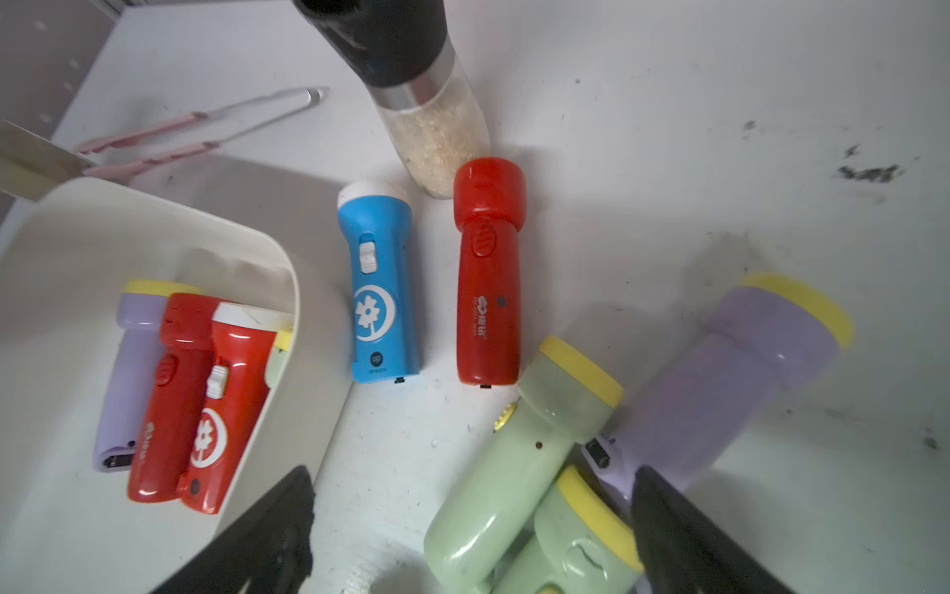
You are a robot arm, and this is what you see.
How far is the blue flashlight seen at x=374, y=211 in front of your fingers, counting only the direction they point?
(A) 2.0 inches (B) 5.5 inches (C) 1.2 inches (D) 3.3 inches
B
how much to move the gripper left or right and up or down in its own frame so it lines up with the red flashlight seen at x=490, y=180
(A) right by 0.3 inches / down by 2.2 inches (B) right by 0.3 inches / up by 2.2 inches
B
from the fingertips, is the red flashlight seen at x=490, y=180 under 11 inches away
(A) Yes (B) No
A
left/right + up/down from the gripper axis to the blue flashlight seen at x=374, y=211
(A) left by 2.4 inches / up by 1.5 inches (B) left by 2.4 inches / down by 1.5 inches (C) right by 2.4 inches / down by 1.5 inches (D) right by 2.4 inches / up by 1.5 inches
A
